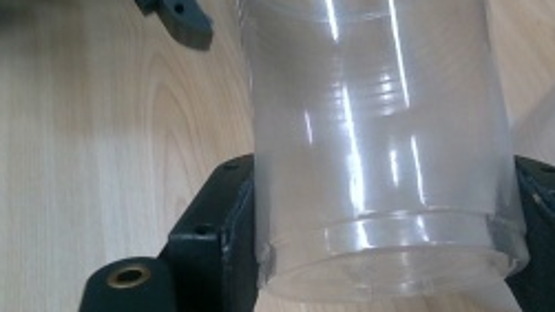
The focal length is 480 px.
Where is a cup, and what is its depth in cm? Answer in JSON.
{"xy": [390, 213], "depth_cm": 7.3}
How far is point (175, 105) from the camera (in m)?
0.32
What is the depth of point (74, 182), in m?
0.29
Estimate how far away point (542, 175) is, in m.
0.09
